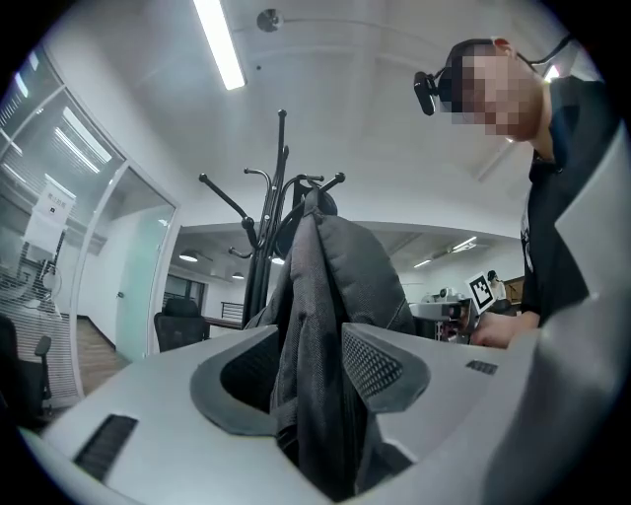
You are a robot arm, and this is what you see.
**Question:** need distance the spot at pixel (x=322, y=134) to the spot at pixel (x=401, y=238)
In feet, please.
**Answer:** Roughly 14.4ft in a straight line.

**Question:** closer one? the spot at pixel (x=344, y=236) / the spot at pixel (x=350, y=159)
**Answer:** Going with the spot at pixel (x=344, y=236).

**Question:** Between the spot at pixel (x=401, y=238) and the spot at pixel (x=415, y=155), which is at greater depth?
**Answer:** The spot at pixel (x=401, y=238), it's more distant.

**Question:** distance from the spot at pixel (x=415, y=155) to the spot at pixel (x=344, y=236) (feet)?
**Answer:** Straight line: 10.9ft.

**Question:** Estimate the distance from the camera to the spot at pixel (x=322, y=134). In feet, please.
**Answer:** About 6.7ft from the camera.

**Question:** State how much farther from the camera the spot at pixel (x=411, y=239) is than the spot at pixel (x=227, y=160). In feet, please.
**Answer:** That's about 8.6ft.

